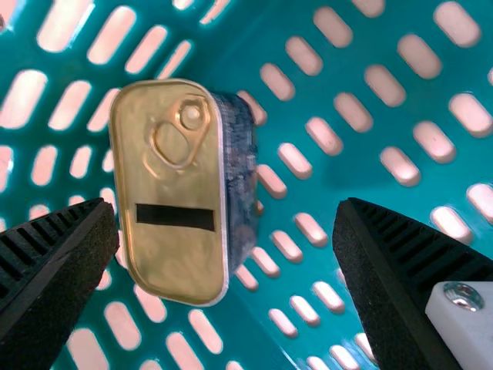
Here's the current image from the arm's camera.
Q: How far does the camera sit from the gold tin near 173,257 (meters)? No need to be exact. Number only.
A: 0.14
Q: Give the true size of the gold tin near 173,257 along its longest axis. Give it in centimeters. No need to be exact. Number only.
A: 10
